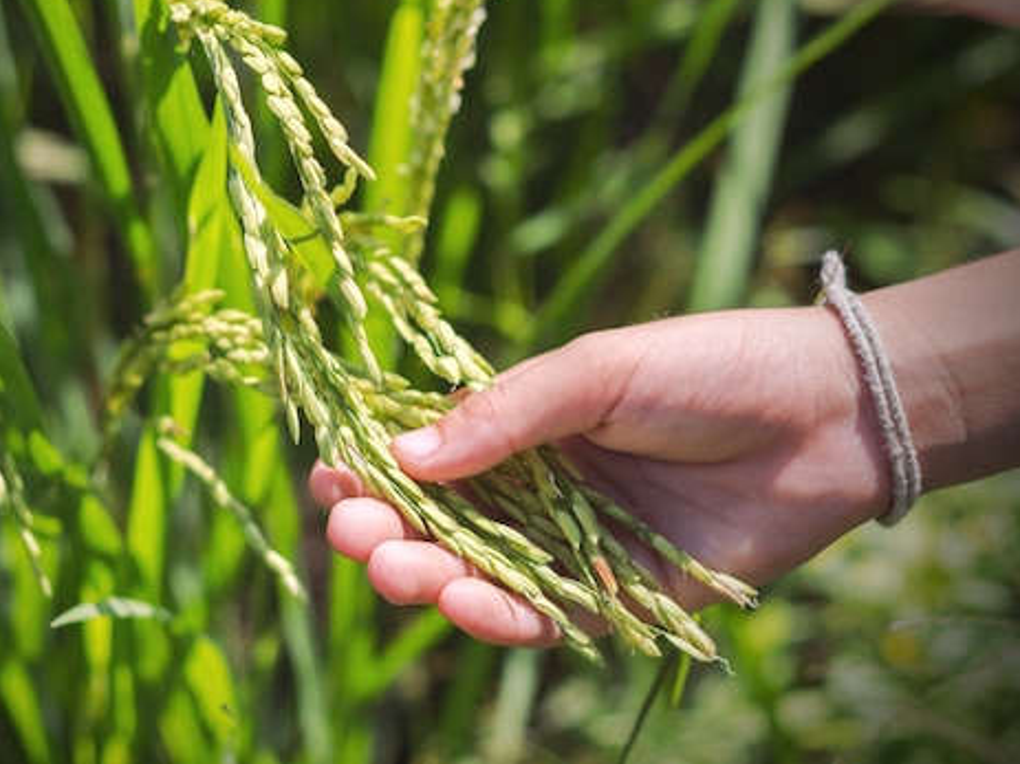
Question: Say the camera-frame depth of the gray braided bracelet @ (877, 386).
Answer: 14.6 inches

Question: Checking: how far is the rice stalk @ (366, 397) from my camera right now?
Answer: 12.7 inches

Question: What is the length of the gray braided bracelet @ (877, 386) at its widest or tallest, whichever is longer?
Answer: 2.6 inches

